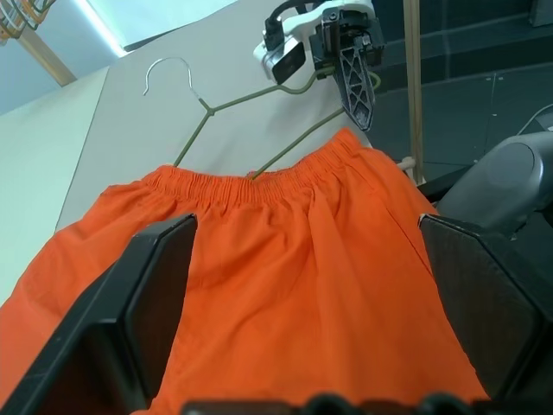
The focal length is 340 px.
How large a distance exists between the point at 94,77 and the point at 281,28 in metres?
0.54

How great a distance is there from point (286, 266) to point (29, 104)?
0.77 metres

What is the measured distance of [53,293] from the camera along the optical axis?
0.31 m

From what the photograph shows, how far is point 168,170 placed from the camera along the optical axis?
0.37 meters

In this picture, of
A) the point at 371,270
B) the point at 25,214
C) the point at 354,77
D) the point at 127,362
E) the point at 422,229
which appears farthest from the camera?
the point at 25,214

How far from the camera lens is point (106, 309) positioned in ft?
0.21

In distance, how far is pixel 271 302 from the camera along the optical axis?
0.26 meters

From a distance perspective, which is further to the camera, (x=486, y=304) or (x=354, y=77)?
(x=354, y=77)

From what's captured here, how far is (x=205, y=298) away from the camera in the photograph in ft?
0.92

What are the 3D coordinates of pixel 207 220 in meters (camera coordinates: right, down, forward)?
(-0.062, 0.012, 0.318)

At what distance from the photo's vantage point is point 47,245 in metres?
0.33

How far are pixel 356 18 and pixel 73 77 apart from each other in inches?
27.69

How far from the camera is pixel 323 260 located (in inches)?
10.12

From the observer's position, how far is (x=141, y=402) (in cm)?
7.0

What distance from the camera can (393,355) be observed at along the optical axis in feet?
0.69

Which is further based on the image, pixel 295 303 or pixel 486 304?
pixel 295 303

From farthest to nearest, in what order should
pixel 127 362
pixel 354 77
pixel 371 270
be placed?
pixel 354 77 → pixel 371 270 → pixel 127 362

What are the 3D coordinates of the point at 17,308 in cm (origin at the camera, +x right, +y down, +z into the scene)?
(-24.7, 9.7, 32.6)

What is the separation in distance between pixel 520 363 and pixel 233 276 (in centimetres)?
23.5

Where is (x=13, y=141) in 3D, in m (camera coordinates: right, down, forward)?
(-0.503, -0.128, 0.652)

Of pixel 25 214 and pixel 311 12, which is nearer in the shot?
pixel 311 12

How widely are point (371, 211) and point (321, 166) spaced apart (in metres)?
0.07

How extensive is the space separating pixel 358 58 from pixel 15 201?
524 millimetres
